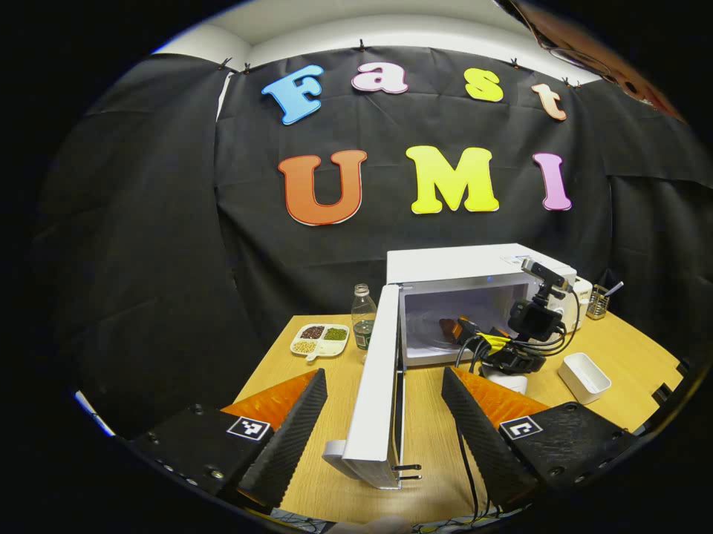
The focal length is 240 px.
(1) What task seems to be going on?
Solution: A gripper seems to be opening or closing the door of a white microwave-like box.
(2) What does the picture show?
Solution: A fisheye view from a gripper shows a wooden table with an open white microwave-like box, a bottle, a divided dish and another gripper device, in front of a black curtain with colorful letters.
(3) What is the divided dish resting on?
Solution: The divided dish is on the wooden table.
(4) How far back from the lens is the point at (572, 263)?
Solution: 0.752 m
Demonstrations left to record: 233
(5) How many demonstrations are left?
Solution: There are 233 demonstrations left to record.
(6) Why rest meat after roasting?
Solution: Resting lets the juices settle back through the meat, so less runs out when it is cut.
